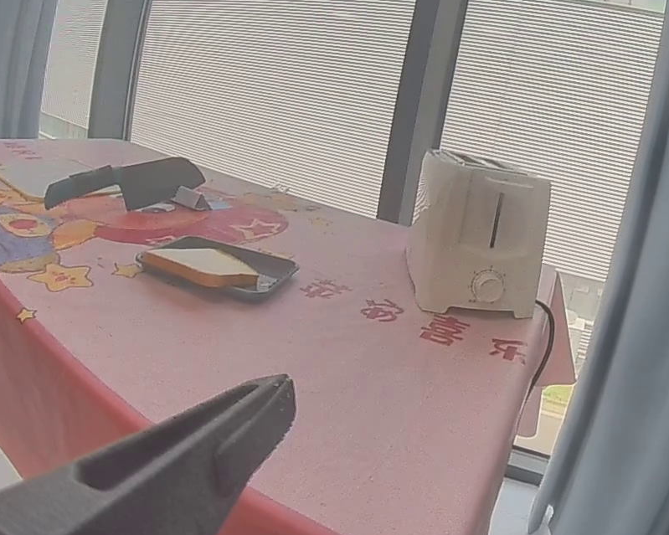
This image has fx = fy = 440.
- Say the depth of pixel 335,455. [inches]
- 10 in
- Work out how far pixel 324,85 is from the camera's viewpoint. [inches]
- 48 in
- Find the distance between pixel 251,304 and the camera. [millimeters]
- 441 mm
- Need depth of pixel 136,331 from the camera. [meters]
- 0.37 m
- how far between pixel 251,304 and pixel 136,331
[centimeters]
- 11 cm
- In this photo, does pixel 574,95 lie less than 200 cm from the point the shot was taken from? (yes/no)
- yes
